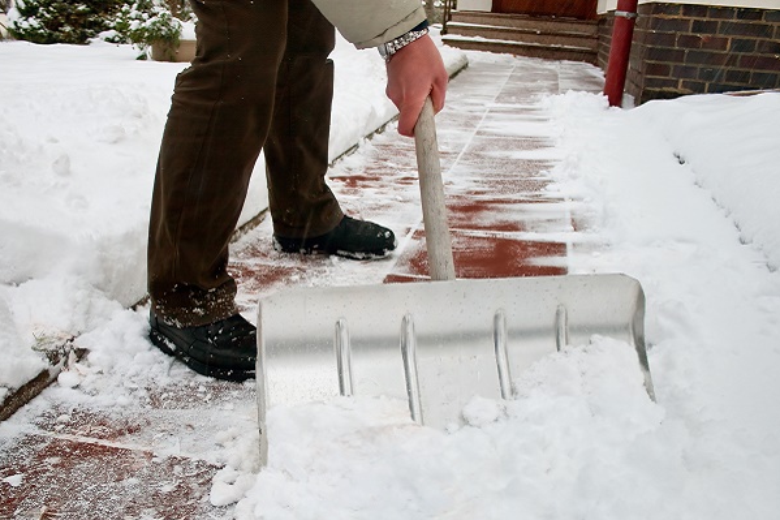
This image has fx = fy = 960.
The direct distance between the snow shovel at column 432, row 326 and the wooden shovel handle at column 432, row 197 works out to 0.2 m.
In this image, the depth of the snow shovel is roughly 1.3 m.
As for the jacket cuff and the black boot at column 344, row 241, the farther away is the black boot.
